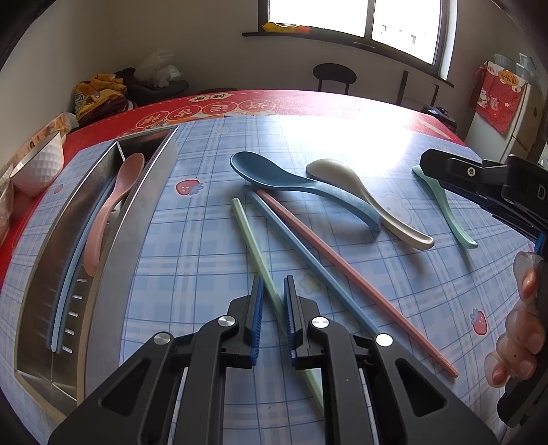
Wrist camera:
<question>How far is the surface at 302,323 from where the picture was taken?
1) 7.9 cm
2) 14.0 cm</question>
<answer>1</answer>
<question>Which is nearest the camera out of the surface at 233,85 and the surface at 208,291?
1) the surface at 233,85
2) the surface at 208,291</question>
<answer>2</answer>
<question>depth of the surface at 244,370
1) 9.5 cm
2) 5.3 cm</question>
<answer>1</answer>
<question>Distance of the surface at 230,89 relative to the surface at 144,246?
1) 53.1 cm
2) 108.5 cm</question>
<answer>2</answer>
<question>Which of the surface at 378,320 and the surface at 144,246 is at the greater distance from the camera?
1) the surface at 144,246
2) the surface at 378,320</question>
<answer>1</answer>
<question>How far away does the surface at 230,89 sit from the point where this was shot?
1) 29.2 cm
2) 52.0 cm
3) 92.8 cm</question>
<answer>3</answer>
